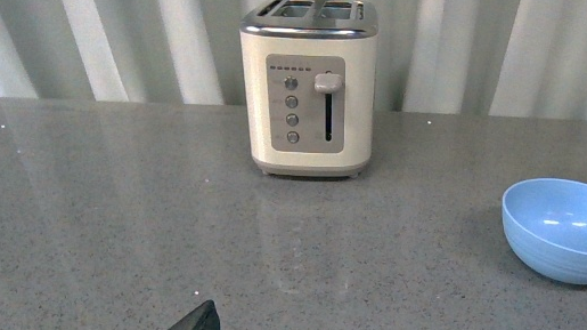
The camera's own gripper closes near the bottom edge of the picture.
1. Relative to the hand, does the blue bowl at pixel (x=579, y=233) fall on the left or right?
right
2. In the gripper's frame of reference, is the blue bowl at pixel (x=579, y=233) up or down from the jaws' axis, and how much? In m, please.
down by 0.167
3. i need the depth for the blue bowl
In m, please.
0.454
